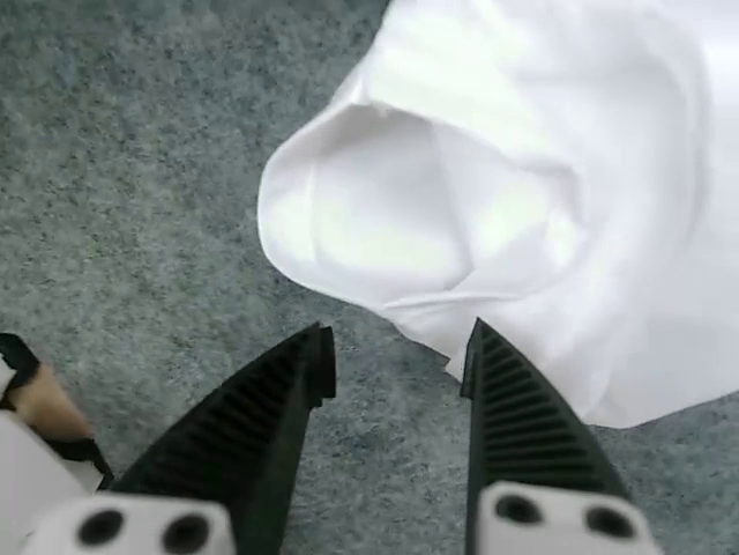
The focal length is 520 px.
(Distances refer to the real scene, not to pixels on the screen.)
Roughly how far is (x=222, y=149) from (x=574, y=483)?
0.120 meters

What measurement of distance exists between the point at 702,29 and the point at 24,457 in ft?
0.713

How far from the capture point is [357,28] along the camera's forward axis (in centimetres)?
13.3

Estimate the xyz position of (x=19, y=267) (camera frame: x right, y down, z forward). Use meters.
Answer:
(-0.111, -0.001, 0.170)

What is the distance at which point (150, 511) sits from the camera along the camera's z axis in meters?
0.074

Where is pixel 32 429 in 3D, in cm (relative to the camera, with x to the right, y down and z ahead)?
(-12.8, 6.2, 20.4)

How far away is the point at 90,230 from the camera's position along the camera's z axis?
163 mm

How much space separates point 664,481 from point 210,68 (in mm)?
216

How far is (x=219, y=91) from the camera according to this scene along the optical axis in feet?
0.466

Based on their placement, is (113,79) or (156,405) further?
(156,405)

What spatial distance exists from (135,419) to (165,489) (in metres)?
0.132

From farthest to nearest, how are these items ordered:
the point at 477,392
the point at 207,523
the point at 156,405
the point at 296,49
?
1. the point at 156,405
2. the point at 296,49
3. the point at 477,392
4. the point at 207,523

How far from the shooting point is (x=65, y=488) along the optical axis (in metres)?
0.166

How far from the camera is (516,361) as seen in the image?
0.114 m

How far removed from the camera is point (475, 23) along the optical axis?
0.127m

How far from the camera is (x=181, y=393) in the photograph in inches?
7.55

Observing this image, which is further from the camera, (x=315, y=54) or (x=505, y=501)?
(x=315, y=54)

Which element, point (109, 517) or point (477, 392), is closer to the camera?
point (109, 517)

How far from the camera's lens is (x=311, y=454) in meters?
0.203

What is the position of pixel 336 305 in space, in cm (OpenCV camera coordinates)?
(-0.9, 1.2, 17.2)

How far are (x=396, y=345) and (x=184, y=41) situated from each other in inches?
4.36

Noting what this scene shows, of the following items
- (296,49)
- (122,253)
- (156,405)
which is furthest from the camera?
(156,405)

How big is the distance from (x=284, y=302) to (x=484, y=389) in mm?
84
